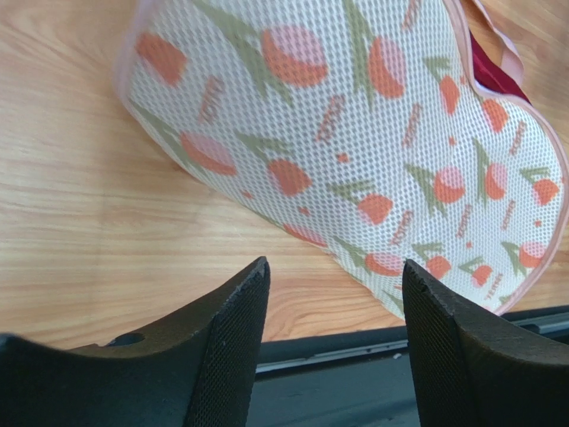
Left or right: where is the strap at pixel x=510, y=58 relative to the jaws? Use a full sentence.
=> To center on the strap at pixel x=510, y=58, the arm must translate right.
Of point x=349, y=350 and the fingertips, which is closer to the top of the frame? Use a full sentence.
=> The fingertips are closer to the top edge than point x=349, y=350.
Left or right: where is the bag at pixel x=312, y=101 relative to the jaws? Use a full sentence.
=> To center on the bag at pixel x=312, y=101, the arm must translate left.
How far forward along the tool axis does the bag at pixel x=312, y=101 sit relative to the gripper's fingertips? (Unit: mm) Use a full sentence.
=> To be level with the bag at pixel x=312, y=101, the gripper must still advance 65 mm.
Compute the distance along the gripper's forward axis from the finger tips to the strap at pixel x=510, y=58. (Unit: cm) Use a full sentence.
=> Along the gripper's pointing direction, the strap at pixel x=510, y=58 lies ahead of the fingertips by 22.4 cm.
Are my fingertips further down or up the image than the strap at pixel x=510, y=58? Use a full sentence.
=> In the image, the fingertips appear further down.
